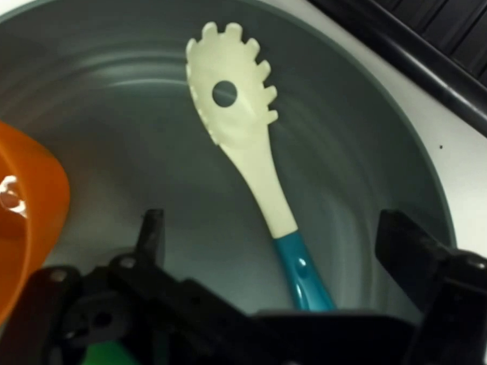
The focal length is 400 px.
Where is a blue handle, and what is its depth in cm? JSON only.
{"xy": [310, 295], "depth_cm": 17.9}
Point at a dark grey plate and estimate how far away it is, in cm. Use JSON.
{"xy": [68, 68], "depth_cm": 17.7}
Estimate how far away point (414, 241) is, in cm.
13.3
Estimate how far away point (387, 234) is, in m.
0.15
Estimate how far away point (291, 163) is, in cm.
18.4
